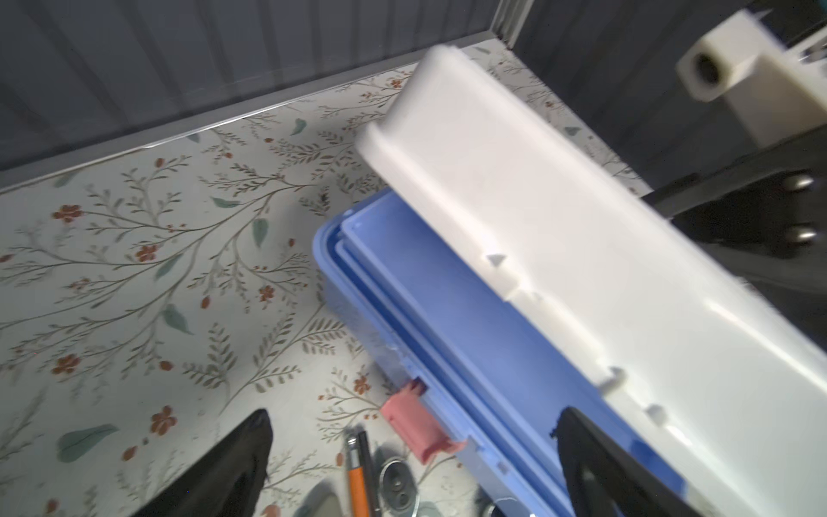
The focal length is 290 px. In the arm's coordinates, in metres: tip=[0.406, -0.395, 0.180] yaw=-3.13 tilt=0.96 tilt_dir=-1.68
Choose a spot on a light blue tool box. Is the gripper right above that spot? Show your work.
Light blue tool box: pixel (440, 332)
Going straight down, the gripper lands at: (377, 423)
Error right in the image ~ 0.022 m
Error up in the image ~ 0.040 m
Image right, in the arm's axes = (cos(yaw), sin(yaw)) = (cos(-3.13), sin(-3.13)) = (-1.000, -0.012)
Image up, in the arm's axes = (-sin(yaw), cos(yaw)) = (0.012, -1.000)
Move = error right * image right + error up * image up = 0.022 * (-1.000, -0.012) + 0.040 * (0.012, -1.000) = (-0.022, -0.040) m
Target = tip + move = (0.406, -0.395) + (-0.022, -0.040) = (0.384, -0.435) m
Length of the move = sqrt((-0.022)**2 + (-0.040)**2) = 0.046 m
Lined up (within 0.02 m)? 0.046 >= 0.02, so no
